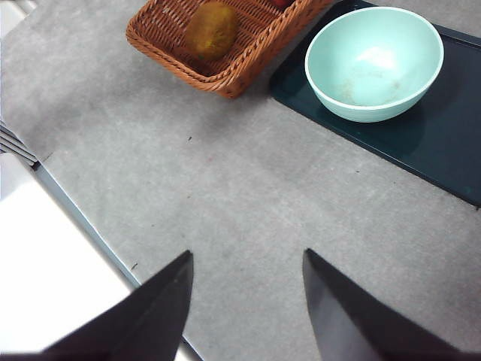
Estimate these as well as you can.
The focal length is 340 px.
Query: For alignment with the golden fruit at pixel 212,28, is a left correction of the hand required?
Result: Yes
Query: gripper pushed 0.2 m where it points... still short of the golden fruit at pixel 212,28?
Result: Yes
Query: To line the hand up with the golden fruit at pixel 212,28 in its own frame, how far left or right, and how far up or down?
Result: Left: 0.040 m, up: 0.093 m
